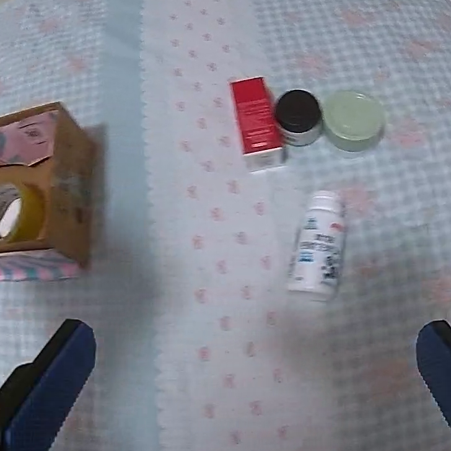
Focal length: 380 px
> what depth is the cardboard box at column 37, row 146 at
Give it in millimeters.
425 mm
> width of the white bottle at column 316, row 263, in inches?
1.8 in
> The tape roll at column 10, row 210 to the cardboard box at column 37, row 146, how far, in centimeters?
9.2 cm
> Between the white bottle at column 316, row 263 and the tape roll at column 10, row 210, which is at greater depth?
The tape roll
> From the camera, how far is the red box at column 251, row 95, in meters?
0.425 m
